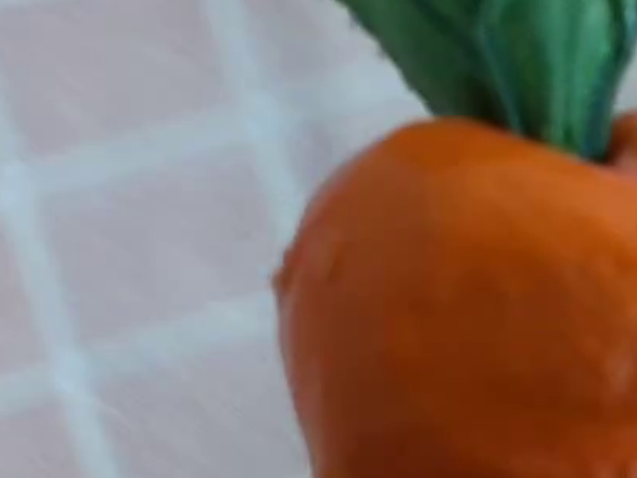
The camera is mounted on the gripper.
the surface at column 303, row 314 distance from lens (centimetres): 8.8
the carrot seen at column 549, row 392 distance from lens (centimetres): 7.9
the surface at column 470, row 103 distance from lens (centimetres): 9.6
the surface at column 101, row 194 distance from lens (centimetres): 26.9
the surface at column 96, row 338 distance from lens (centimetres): 26.4
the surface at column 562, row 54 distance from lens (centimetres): 9.2
